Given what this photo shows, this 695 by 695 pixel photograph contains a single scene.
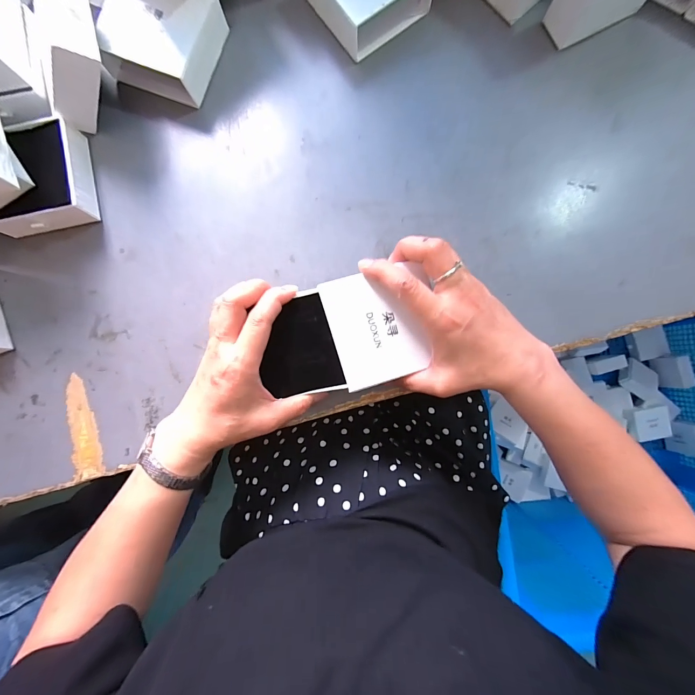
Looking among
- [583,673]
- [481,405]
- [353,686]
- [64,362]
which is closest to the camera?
[353,686]

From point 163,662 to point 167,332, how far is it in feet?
0.803

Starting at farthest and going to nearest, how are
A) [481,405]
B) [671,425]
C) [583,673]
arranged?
[671,425] > [481,405] > [583,673]

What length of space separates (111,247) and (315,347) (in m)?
0.237

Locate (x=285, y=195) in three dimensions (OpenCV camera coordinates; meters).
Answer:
(-0.062, -0.153, 0.324)

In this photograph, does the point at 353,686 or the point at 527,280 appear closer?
the point at 353,686

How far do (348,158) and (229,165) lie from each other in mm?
121

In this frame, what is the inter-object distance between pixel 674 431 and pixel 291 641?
52.57 inches

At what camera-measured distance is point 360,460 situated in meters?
0.354

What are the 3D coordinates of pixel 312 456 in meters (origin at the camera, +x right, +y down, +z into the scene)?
(-0.039, 0.122, 0.361)

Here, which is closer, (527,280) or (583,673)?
(583,673)

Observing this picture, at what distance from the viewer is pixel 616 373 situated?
1012 millimetres

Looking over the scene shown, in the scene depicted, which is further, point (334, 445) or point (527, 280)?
point (334, 445)

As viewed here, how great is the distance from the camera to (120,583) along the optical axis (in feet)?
0.798

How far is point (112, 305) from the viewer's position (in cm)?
31.7

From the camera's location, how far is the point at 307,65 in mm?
334

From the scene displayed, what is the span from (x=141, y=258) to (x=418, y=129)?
30.4 centimetres

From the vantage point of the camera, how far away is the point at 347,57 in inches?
13.00

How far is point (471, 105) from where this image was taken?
32.5cm

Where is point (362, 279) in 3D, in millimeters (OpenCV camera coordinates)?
(12, -54, 258)

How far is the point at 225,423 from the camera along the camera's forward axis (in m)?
0.246

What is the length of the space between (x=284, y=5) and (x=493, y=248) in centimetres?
33.4

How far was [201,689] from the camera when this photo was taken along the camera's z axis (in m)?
0.156
